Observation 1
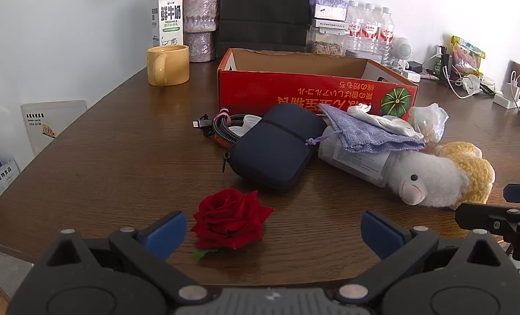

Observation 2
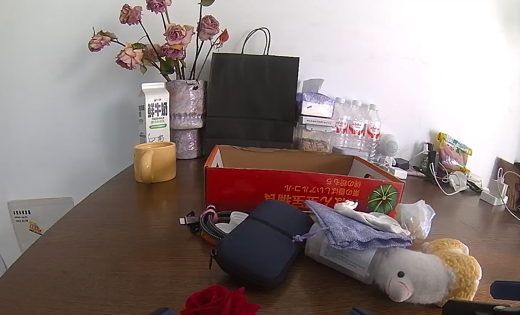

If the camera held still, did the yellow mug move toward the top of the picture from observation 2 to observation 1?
Yes

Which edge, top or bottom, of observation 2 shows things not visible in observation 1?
Top

